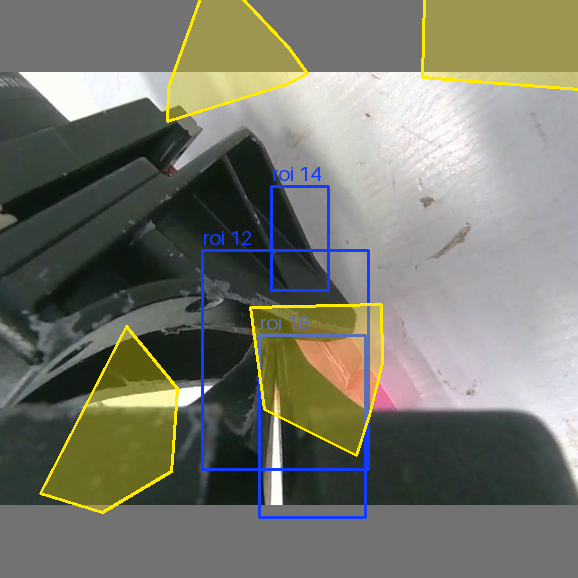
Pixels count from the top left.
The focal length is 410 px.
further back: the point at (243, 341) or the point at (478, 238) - The point at (243, 341).
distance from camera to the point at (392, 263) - 14.8 cm.
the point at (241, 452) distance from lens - 4.7 cm.
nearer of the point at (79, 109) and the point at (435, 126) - The point at (435, 126).
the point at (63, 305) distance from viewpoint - 6.5 cm.
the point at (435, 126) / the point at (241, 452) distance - 11.9 cm.
